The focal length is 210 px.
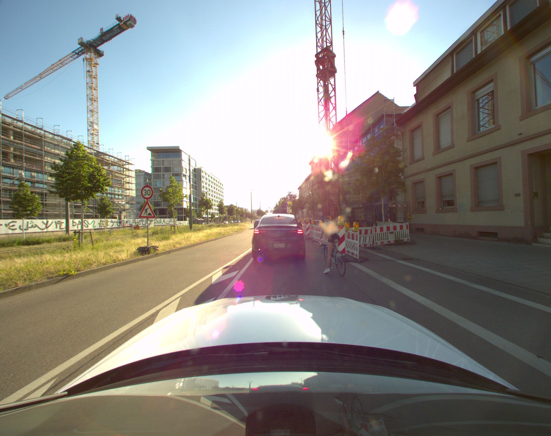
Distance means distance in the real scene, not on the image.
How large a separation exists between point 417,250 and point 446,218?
507 centimetres

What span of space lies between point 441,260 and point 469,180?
645 cm

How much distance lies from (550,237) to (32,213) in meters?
38.7

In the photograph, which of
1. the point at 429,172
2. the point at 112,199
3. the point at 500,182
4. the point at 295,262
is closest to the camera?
the point at 295,262

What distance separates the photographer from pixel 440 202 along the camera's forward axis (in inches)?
495

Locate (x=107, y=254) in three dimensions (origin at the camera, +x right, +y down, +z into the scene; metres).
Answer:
(-7.32, 1.56, 8.77)

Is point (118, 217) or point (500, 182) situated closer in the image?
point (500, 182)

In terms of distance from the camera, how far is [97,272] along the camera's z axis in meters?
6.03

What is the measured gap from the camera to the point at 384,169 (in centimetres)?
1284

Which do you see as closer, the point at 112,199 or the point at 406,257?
the point at 406,257

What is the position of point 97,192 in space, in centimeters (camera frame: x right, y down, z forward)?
(-971, -129, 1102)

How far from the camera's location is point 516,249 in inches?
296

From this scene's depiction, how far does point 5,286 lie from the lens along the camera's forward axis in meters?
4.26

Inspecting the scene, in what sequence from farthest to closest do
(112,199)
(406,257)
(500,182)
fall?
1. (112,199)
2. (500,182)
3. (406,257)

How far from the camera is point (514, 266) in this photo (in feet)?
18.7

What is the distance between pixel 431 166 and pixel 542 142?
214 inches

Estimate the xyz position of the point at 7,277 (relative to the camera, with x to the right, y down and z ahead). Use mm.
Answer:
(-6791, 1493, 5145)

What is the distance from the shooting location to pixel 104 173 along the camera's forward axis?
11.3 m

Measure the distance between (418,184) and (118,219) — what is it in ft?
201

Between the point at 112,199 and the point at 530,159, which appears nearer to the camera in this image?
the point at 530,159

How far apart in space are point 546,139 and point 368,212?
11.0m

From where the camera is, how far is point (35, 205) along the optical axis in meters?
21.4

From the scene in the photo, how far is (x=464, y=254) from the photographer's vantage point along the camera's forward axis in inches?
297
